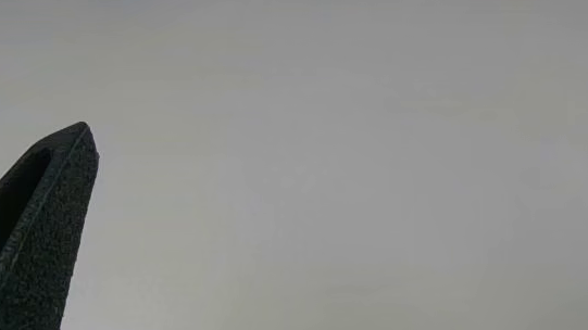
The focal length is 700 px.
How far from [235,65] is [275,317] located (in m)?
0.169

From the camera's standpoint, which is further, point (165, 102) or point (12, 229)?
point (165, 102)

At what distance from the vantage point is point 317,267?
276 mm

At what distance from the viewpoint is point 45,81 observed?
37.7cm

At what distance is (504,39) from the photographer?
40.2 centimetres

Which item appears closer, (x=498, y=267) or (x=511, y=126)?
(x=498, y=267)

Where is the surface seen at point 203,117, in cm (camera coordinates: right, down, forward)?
(-4.4, -2.3, 35.0)

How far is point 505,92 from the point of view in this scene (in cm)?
36.1

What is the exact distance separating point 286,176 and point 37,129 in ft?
0.416

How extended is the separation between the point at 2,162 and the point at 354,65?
0.184m

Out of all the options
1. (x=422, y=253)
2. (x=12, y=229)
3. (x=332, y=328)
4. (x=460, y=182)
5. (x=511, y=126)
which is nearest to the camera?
(x=12, y=229)

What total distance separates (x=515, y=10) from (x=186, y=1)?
20.4 centimetres

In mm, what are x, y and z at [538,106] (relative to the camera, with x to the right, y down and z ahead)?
(125, -30, 353)

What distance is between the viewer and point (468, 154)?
326 mm

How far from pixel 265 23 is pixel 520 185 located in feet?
0.609

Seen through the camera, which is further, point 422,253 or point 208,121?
point 208,121

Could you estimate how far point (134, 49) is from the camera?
1.311ft

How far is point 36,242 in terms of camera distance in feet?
0.311

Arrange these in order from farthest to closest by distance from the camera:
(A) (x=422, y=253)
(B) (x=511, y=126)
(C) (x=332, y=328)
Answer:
(B) (x=511, y=126), (A) (x=422, y=253), (C) (x=332, y=328)

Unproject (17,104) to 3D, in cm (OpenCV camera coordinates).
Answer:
(-14.0, -3.1, 36.2)

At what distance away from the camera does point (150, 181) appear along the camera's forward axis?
1.036ft

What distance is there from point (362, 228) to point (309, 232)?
0.88 inches

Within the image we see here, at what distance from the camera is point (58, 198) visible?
10.3 cm
